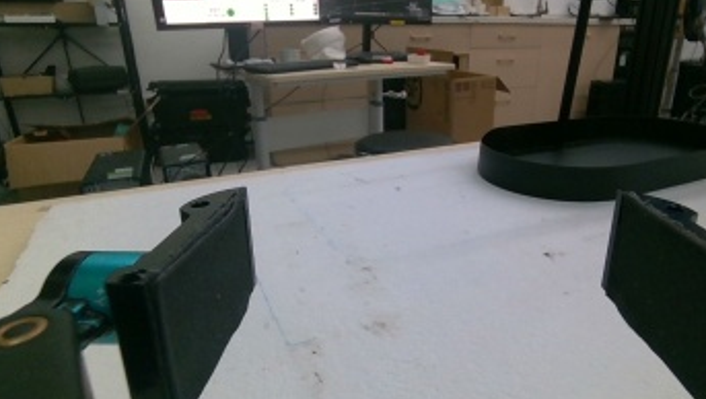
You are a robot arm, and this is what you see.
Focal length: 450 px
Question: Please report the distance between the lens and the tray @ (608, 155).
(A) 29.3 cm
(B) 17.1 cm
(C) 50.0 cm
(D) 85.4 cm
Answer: C

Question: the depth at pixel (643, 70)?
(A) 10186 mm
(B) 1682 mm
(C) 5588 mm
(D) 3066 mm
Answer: B

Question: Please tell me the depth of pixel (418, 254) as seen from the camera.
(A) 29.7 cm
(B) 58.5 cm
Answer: A

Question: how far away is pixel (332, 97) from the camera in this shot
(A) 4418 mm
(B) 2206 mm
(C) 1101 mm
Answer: B

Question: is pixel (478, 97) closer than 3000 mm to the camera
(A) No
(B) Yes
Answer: B

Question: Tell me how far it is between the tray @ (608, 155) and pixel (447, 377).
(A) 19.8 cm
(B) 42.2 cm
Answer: B

